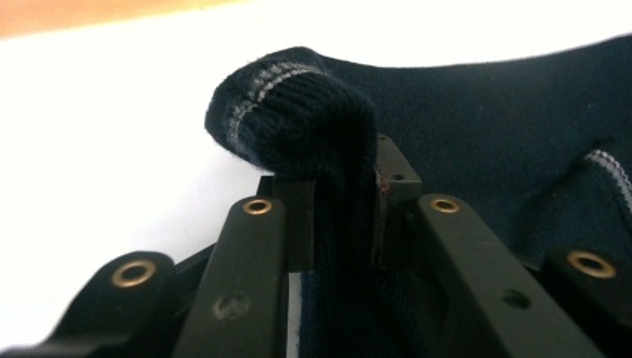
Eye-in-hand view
### i need the depth for the spot at pixel 124,81
I need it in meters.
0.203 m

### How far away from the viewer does the spot at pixel 224,55 sit (meters)?
0.222 m

### What's the camera's distance to the spot at pixel 500,52 (meters)?
0.245 m

### Which one is more distant from the lens: the spot at pixel 33,337 or the spot at pixel 309,29?
the spot at pixel 309,29

### At what distance from the camera does the spot at pixel 441,46 appear (meters)?
0.243 m

### From where this photo was taken, how far away is the spot at pixel 124,97 (meters)?
0.196 m

